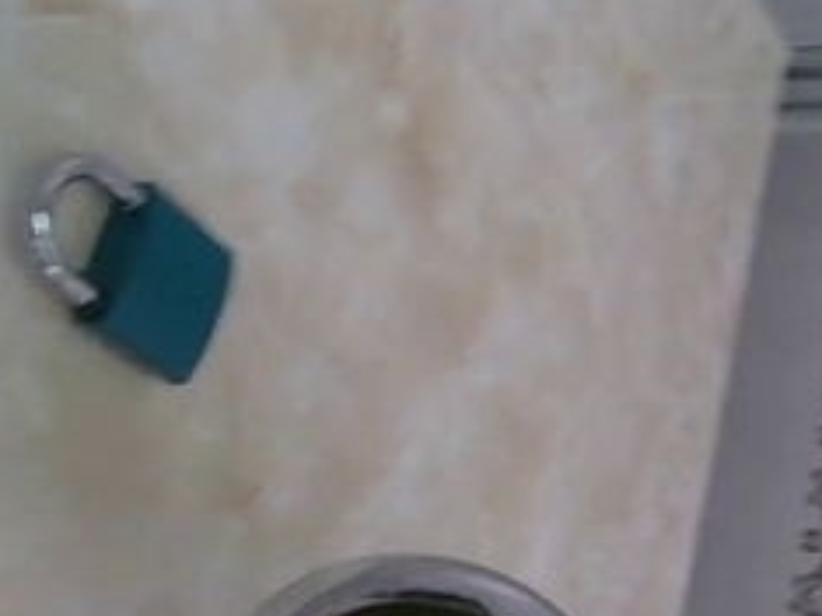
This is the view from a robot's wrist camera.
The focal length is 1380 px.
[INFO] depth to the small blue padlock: 12.5 inches
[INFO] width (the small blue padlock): 1.4 inches
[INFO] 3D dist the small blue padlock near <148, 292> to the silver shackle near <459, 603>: 9.8 inches
